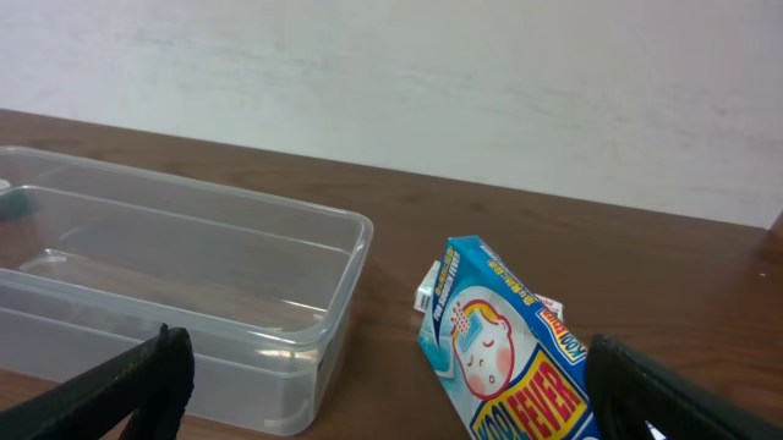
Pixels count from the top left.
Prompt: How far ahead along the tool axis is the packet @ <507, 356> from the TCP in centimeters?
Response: 9.9 cm

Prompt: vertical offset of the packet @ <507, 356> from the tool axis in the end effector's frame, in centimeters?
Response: down by 9.2 cm

